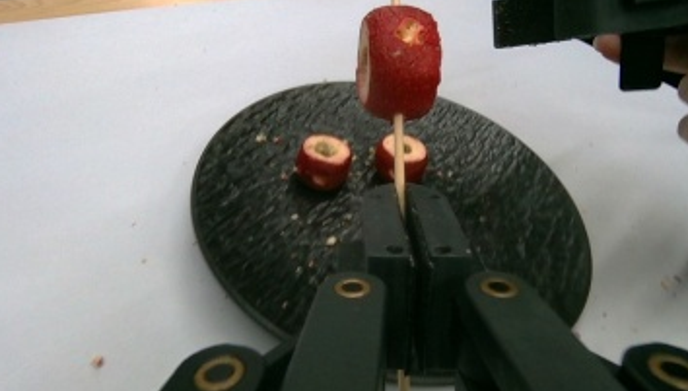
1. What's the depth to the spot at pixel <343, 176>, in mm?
approx. 228 mm
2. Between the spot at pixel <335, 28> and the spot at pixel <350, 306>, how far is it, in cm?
approx. 38 cm
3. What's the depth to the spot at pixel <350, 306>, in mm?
approx. 67 mm
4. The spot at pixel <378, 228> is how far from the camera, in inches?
approx. 3 in
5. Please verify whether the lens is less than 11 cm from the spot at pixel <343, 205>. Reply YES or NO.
NO
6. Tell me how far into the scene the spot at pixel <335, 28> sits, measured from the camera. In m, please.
approx. 0.41 m
